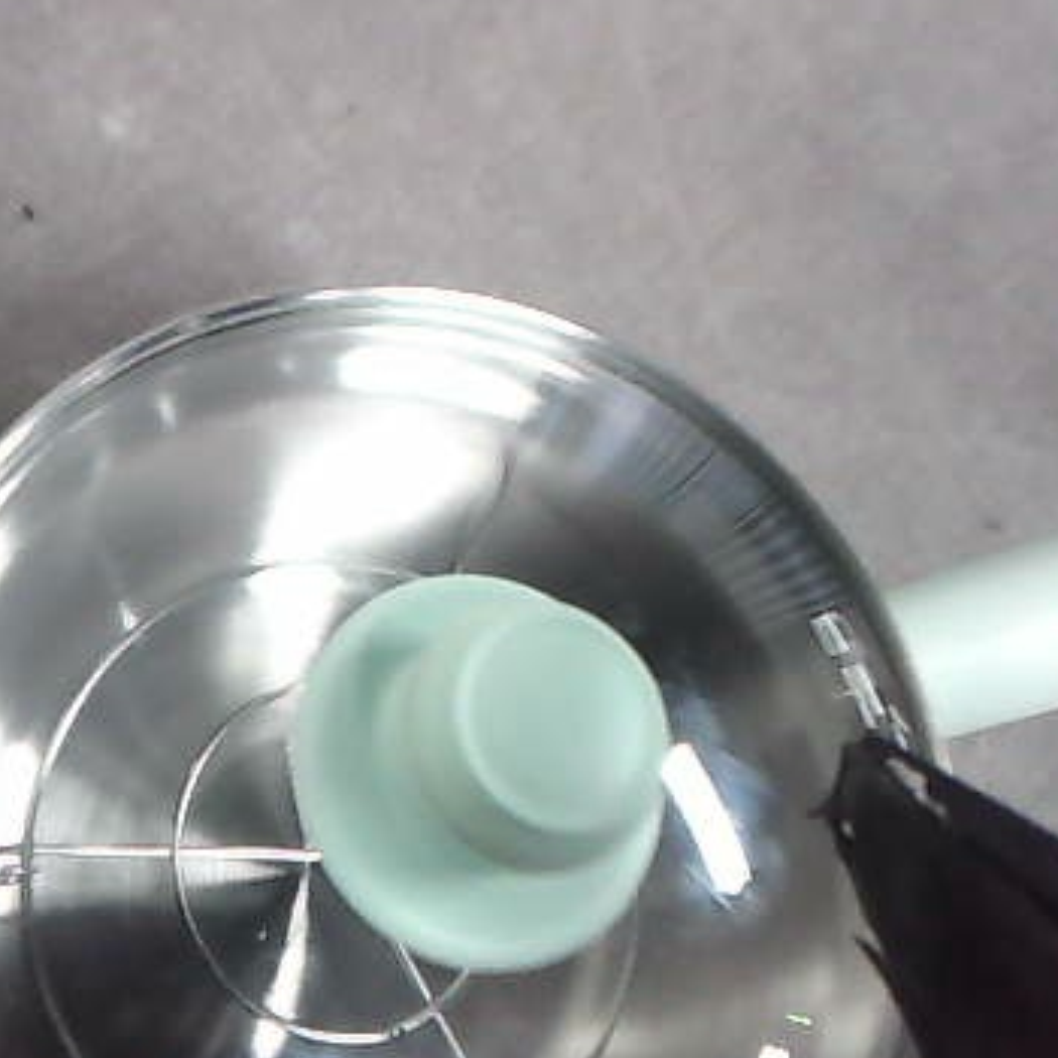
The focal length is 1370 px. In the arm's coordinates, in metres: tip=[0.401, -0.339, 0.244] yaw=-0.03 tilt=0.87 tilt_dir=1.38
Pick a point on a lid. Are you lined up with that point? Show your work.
Lid: at (285, 448)
Spot straight below the gripper: (174, 1034)
Gap right in the image ≈ 0.003 m
Gap up in the image ≈ 0.071 m
Image right, in the arm's axes = (cos(yaw), sin(yaw)) = (cos(-0.03), sin(-0.03)) = (1.000, -0.030)
Image up, in the arm's axes = (-sin(yaw), cos(yaw)) = (0.030, 1.000)
Move = gap right · image right + gap up · image up = 0.003 · (1.000, -0.030) + 0.071 · (0.030, 1.000) = (0.005, 0.071) m
Target = tip + move = (0.401, -0.339) + (0.005, 0.071) = (0.406, -0.268) m
Length of the move = √(0.005² + 0.071²) = 0.071 m
Lined up (within 0.02 m)? 0.071 ≥ 0.02, so no
